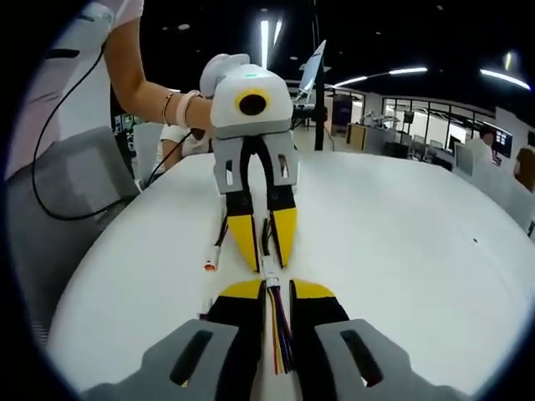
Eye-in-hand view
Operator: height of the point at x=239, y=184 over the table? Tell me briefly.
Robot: Its height is 2.4 inches.
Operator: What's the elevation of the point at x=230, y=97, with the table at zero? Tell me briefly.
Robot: It's 5.5 inches up.
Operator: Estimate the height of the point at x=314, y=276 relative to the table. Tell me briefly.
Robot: It's 0.0 inches up.
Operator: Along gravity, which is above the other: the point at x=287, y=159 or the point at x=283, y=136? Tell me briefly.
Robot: It's the point at x=283, y=136.
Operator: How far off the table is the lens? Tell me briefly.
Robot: It's 4.8 inches up.
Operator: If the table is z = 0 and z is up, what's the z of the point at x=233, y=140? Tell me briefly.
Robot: Its height is 3.8 inches.
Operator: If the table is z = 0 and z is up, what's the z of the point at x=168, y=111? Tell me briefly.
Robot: It's 5.7 inches up.
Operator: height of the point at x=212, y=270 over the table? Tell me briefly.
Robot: Its height is 0.0 inches.
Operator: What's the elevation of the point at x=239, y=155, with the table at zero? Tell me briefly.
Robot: Its height is 3.2 inches.
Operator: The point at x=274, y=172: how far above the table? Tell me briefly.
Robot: Its height is 2.7 inches.
